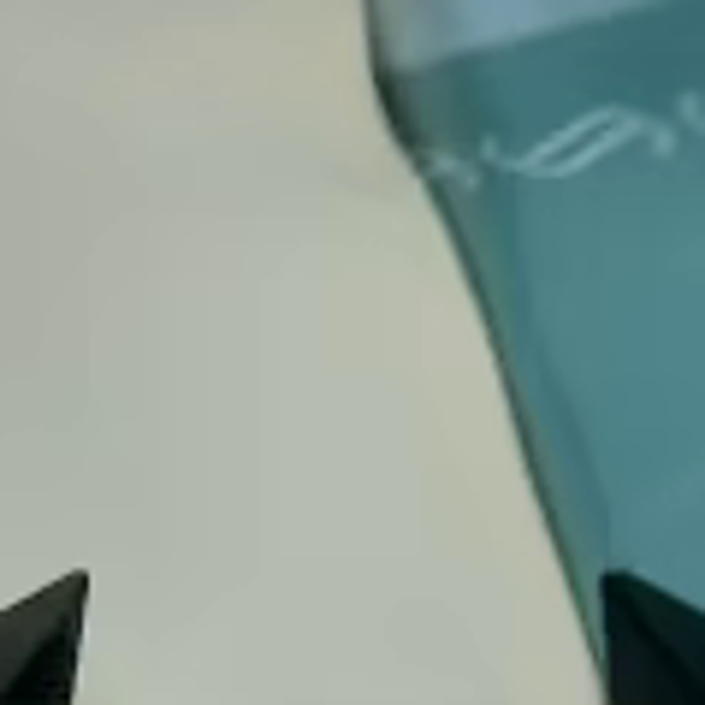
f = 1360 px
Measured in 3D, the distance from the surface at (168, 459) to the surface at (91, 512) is 36 mm.
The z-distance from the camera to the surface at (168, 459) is 314 mm.
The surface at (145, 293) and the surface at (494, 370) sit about 86 mm from each other.
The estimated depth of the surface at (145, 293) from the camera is 297 mm.
